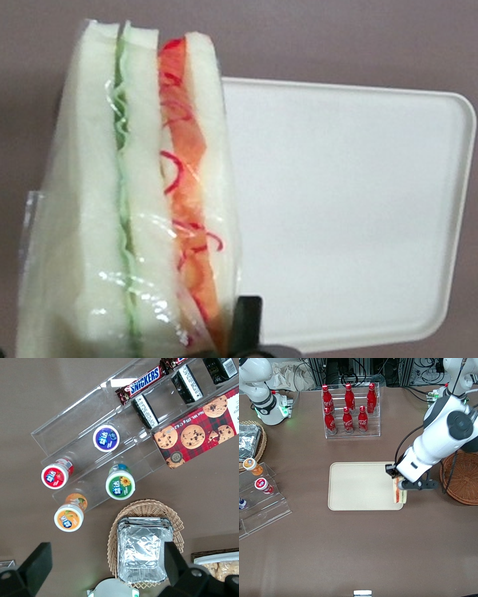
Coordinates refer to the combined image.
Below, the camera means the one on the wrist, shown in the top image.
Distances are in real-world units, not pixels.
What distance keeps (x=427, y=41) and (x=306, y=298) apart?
283 mm

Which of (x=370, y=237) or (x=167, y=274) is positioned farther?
(x=370, y=237)

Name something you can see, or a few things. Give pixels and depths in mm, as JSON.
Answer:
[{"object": "tray", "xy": [346, 220], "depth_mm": 512}, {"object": "sandwich", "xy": [135, 205], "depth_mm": 147}]

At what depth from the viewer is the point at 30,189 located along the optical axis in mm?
448

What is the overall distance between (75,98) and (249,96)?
0.313 m

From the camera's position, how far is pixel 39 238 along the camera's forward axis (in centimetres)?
16.2

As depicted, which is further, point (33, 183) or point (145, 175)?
point (33, 183)

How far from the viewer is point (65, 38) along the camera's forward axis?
42.1 cm

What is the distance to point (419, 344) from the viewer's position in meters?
0.572

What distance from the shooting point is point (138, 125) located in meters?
0.154

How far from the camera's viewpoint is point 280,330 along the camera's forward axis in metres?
0.530

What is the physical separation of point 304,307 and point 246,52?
26.0 cm

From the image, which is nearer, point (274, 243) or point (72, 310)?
point (72, 310)

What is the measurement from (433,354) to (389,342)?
0.208 feet

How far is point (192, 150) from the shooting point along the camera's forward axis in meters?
0.154

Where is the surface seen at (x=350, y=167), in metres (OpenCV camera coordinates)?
(0.109, -0.011, 0.498)

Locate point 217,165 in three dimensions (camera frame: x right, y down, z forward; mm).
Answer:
(-6, -4, 154)

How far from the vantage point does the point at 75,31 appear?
1.383ft
